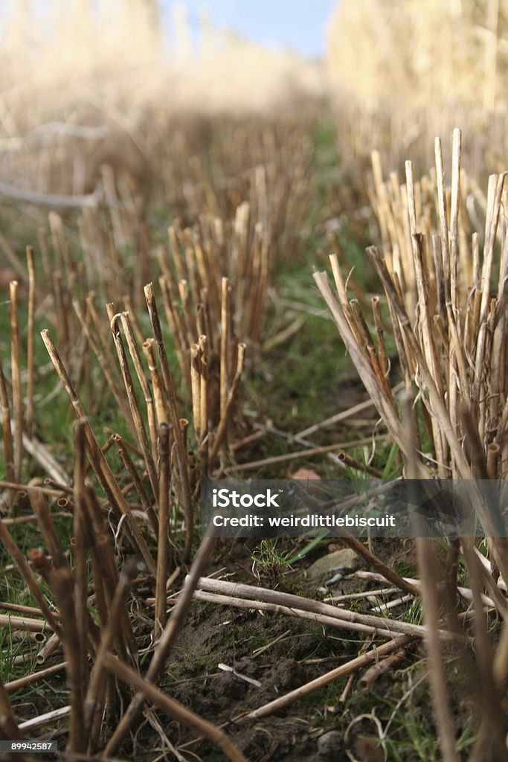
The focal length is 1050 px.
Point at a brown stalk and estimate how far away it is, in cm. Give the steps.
Location: (175, 420)
Edges: (152, 285), (188, 557)
Size in the image = sqrt((188 - 152)**2 + (557 - 285)**2) = 274 px
Physical size ~ 16.1 cm
Distance = focal length * physical size / size in the image = 1050 * 16.1 / 274 = 61.7 cm
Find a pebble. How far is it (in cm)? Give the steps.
Location: (335, 564)
Edges: (307, 573), (358, 556)
Size in the image = sqrt((358 - 307)**2 + (573 - 556)**2) = 54 px
Physical size ~ 3.4 cm
Distance = focal length * physical size / size in the image = 1050 * 3.4 / 54 = 66.1 cm
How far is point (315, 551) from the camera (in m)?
0.671
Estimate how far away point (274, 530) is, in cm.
67.9
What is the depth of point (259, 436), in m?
0.780
